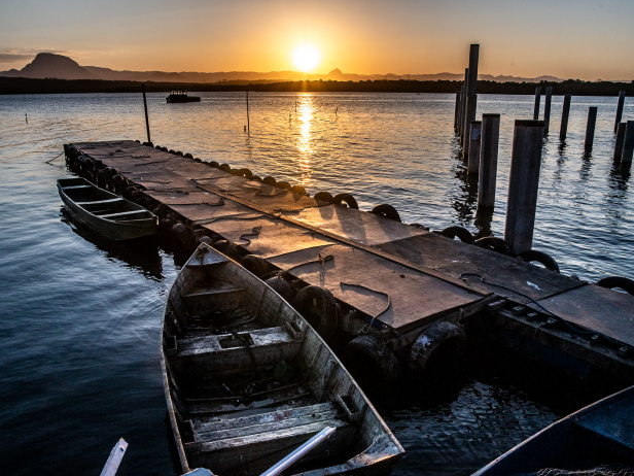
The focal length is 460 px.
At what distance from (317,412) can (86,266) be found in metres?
11.6

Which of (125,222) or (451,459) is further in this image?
(125,222)

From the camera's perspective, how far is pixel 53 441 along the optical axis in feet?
23.8

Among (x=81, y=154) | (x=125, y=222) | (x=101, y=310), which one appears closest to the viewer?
(x=101, y=310)

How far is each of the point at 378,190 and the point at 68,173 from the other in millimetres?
21452

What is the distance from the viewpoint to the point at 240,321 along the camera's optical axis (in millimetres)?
9168

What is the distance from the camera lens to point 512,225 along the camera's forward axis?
38.8ft

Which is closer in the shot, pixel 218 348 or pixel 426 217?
pixel 218 348

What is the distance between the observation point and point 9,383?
8.70 meters

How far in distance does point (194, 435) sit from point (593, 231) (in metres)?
16.8

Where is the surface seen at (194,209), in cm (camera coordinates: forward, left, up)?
(1611, 435, 100)

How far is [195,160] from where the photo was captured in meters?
26.7

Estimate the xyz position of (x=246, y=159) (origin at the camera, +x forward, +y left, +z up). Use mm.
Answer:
(35990, 5556, 6208)

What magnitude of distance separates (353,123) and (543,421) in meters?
64.3

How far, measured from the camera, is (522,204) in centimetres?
1162

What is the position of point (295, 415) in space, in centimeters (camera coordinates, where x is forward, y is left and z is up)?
(588, 27, -228)

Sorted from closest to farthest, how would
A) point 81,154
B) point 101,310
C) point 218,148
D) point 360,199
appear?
point 101,310
point 360,199
point 81,154
point 218,148

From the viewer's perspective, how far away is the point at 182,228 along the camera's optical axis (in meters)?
14.2

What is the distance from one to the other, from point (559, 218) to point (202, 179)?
15.5m

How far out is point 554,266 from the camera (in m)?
10.1

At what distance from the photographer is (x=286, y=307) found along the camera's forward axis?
8.33 meters

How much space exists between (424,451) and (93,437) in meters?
5.27

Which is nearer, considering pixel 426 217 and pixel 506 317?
pixel 506 317
